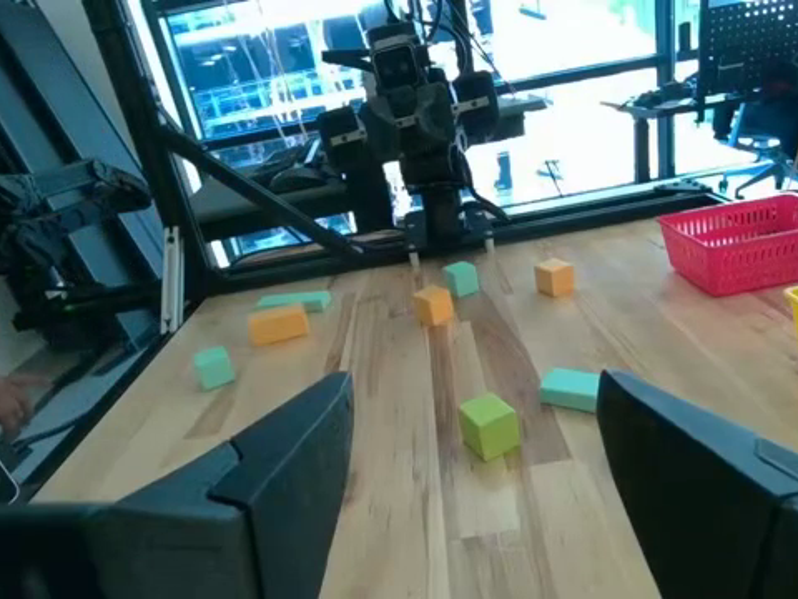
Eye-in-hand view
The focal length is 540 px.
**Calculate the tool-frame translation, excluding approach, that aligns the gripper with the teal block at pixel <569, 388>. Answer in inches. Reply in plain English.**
To line the gripper up with the teal block at pixel <569, 388> in its own frame, it should move 3.6 in right and 5.7 in down.

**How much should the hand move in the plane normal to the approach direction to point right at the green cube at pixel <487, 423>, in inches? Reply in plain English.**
To line the gripper up with the green cube at pixel <487, 423> in its own frame, it should move 1.0 in right and 5.7 in down.

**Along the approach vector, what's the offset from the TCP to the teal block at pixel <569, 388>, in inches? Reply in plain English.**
Counting only the direction the gripper points, the teal block at pixel <569, 388> is ahead of the jaw tips by 10.1 in.

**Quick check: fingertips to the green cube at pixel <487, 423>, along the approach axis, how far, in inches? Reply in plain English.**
The forward distance from the fingertips along the approach axis to the green cube at pixel <487, 423> is 8.2 in.

